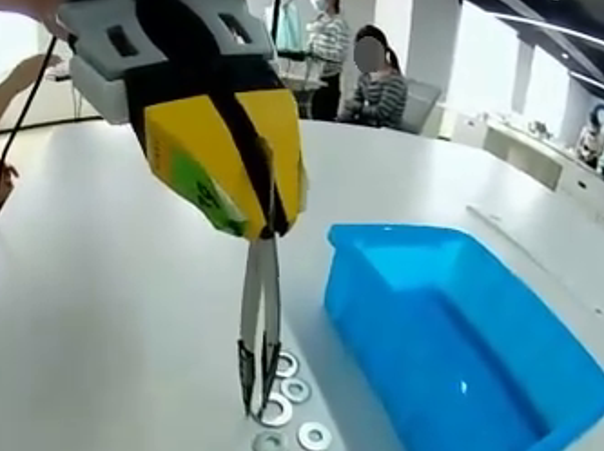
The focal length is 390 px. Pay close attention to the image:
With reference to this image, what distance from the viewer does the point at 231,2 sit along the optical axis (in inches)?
5.92

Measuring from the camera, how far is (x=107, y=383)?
0.154 metres

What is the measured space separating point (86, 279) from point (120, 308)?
42 mm

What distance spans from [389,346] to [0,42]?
4.616 meters

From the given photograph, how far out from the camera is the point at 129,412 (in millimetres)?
142

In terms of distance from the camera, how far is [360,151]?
657 mm

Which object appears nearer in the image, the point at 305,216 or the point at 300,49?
the point at 305,216

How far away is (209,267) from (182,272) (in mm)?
21

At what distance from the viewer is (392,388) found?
170 millimetres

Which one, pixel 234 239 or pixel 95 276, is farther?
pixel 234 239

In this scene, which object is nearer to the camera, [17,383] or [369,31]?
[17,383]

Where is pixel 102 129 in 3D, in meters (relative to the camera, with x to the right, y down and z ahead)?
(-0.339, -0.188, 0.607)

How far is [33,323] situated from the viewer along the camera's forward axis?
177 mm

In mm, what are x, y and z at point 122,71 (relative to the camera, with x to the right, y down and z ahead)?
(-54, -54, 110)

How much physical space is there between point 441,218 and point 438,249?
190mm

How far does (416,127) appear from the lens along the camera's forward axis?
7.616 feet

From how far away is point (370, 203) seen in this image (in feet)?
1.409
